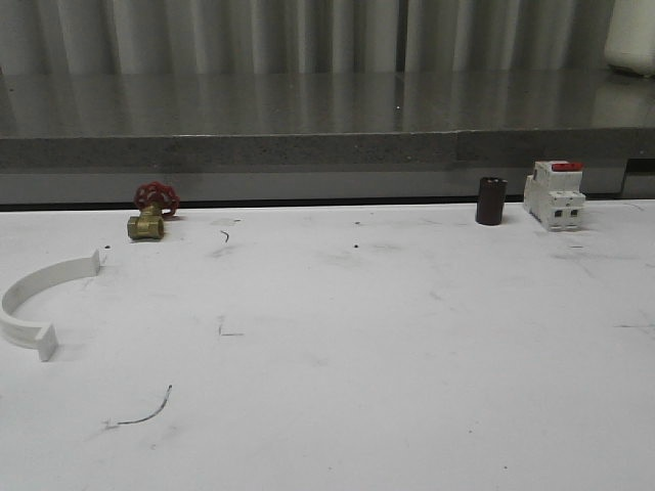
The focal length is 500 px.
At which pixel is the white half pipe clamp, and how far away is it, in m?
(44, 340), 0.372 m
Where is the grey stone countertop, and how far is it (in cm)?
(51, 122), 129.2 cm
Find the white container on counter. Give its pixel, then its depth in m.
(630, 39), 1.012 m
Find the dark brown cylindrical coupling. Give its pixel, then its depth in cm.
(490, 202), 57.8 cm
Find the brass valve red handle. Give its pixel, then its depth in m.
(154, 197), 0.600 m
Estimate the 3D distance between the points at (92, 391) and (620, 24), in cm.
117.5
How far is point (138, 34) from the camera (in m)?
1.181
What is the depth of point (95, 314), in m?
0.433
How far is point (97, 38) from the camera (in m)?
1.217
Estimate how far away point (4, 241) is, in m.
0.573
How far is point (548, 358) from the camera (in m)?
0.369
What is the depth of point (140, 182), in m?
0.655
